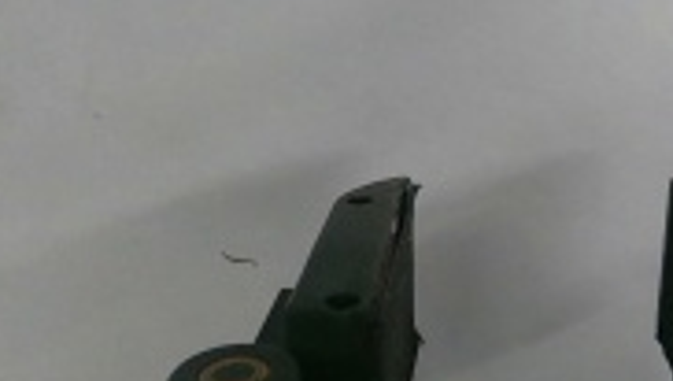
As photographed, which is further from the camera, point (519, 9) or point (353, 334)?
point (519, 9)

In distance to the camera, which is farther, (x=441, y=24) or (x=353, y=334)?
(x=441, y=24)

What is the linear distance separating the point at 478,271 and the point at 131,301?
54 millimetres

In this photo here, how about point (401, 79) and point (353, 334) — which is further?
point (401, 79)

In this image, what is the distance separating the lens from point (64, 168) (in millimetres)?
130

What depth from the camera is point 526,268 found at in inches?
4.80

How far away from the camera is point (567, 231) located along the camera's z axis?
12.1 cm

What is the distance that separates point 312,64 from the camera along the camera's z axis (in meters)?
0.12

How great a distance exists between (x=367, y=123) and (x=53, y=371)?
62 mm

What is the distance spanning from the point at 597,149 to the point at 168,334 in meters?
0.07

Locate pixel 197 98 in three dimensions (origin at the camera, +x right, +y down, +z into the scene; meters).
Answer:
(-0.020, -0.014, 0.128)

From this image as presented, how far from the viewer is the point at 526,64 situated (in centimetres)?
12.1

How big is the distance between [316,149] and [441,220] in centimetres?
2.2

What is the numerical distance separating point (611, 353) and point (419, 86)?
0.05 m

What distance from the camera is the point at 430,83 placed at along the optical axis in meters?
0.12

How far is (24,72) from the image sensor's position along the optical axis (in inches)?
5.14

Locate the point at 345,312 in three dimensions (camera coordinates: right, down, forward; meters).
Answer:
(0.001, 0.011, 0.072)

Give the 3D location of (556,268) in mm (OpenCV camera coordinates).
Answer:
(34, 12, 121)

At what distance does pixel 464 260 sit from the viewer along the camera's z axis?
0.12 metres

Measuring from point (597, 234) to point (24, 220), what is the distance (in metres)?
0.09

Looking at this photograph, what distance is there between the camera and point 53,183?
0.428 feet
